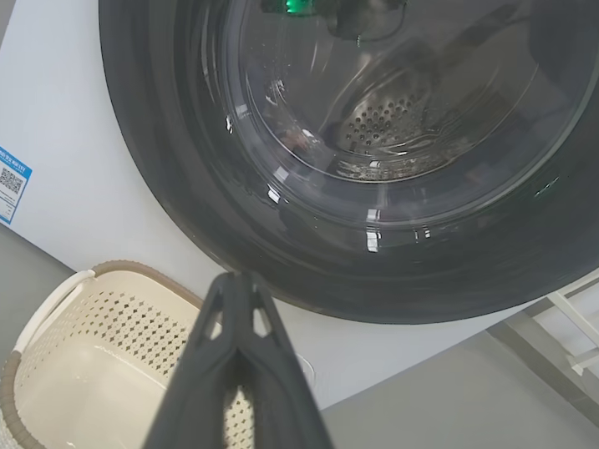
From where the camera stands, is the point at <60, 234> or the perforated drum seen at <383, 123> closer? perforated drum seen at <383, 123>
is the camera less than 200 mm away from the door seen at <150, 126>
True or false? False.
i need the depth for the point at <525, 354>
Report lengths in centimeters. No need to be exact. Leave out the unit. 155
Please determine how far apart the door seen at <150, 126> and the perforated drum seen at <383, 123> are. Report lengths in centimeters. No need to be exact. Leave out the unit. 23
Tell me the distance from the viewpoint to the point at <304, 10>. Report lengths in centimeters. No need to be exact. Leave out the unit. 37
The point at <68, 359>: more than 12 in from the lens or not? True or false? True.
